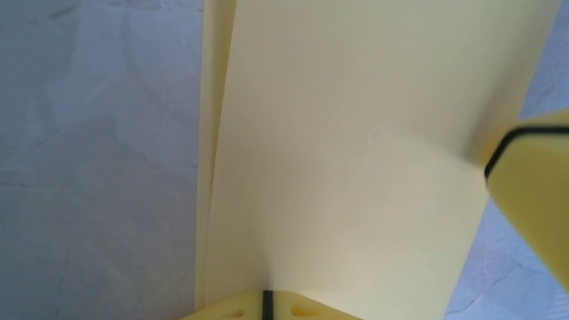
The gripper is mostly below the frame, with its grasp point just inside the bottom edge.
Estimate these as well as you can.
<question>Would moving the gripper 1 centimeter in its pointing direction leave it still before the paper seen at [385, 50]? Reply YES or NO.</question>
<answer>YES</answer>
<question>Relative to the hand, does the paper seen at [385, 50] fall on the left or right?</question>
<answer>Right</answer>
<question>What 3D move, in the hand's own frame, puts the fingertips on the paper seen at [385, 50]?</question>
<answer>Right 27 mm, up 58 mm and forward 21 mm</answer>
